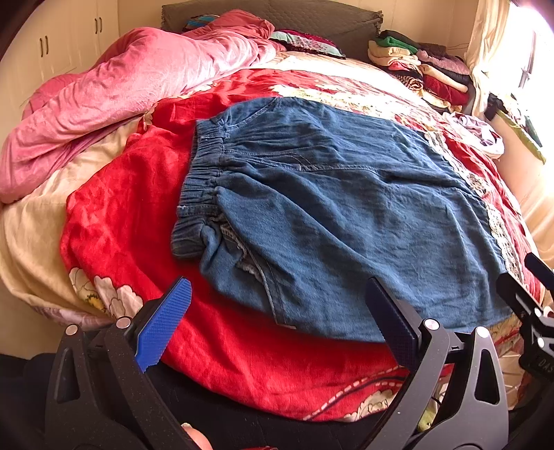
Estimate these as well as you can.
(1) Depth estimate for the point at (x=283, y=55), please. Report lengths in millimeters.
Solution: 1068 mm.
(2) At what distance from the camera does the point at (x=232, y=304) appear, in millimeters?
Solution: 149 mm.
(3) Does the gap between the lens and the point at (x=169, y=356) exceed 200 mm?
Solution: No.
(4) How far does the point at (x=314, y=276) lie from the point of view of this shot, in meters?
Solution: 0.151 m.
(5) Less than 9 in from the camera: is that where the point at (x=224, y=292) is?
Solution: Yes.
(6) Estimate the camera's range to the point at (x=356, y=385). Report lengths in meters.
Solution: 0.135 m.
